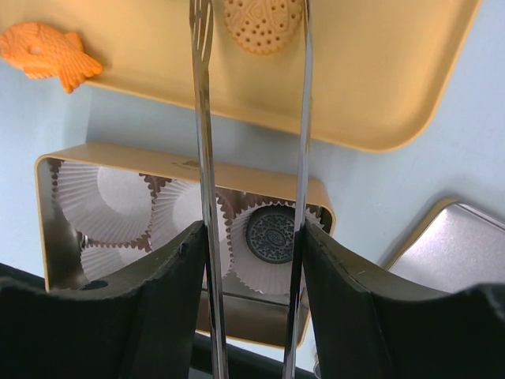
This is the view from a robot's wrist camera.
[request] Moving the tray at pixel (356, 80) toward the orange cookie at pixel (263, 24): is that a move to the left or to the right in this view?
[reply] left
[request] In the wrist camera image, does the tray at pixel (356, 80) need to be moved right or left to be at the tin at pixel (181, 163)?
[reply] left
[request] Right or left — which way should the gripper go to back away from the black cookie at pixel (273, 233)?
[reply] left
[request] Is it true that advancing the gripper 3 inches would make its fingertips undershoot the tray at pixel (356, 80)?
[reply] Yes
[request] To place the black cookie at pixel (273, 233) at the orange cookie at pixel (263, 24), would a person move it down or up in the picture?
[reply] up
